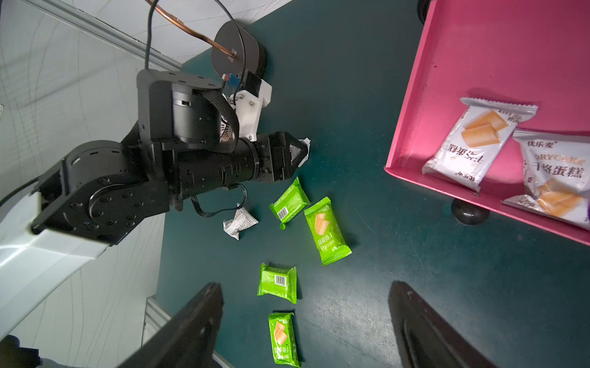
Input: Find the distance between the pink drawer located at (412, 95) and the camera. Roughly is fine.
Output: 0.22 m.
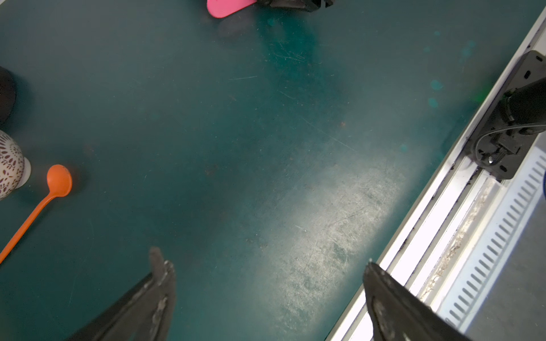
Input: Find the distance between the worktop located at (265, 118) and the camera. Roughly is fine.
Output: 0.29 m.
